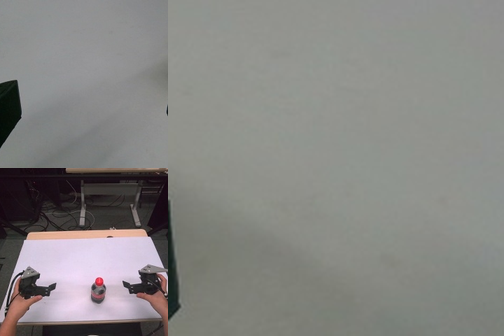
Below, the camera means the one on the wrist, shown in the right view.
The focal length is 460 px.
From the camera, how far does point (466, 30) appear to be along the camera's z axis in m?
0.313

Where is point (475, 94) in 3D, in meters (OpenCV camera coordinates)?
(0.083, -0.044, 0.274)

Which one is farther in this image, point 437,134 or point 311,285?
point 437,134

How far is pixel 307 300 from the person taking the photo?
0.202m

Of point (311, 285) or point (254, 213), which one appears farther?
point (254, 213)

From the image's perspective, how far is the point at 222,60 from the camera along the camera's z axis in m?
0.316

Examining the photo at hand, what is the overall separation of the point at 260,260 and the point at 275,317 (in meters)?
0.029

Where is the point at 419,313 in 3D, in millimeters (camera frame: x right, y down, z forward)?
(36, 62, 193)

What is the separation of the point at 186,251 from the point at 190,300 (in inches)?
1.02

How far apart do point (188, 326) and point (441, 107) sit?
0.581 ft

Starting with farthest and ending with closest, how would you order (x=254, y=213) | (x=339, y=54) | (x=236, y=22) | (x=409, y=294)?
(x=236, y=22)
(x=339, y=54)
(x=254, y=213)
(x=409, y=294)

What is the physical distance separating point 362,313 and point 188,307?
7.8 cm

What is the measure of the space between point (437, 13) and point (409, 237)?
18.4 cm

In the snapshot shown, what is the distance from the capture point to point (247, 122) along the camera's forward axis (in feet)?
0.906

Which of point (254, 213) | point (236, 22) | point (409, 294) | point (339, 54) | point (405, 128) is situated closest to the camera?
point (409, 294)

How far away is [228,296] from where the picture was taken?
207 mm

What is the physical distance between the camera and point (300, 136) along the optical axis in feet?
0.866

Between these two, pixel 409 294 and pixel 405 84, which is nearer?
pixel 409 294

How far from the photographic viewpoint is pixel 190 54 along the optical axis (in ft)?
1.062

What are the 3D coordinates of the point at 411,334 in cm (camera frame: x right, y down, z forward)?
(3.1, 6.9, 18.8)

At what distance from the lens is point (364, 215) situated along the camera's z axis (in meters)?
0.227

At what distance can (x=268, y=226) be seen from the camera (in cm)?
22.8

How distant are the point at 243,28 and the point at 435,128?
164 mm
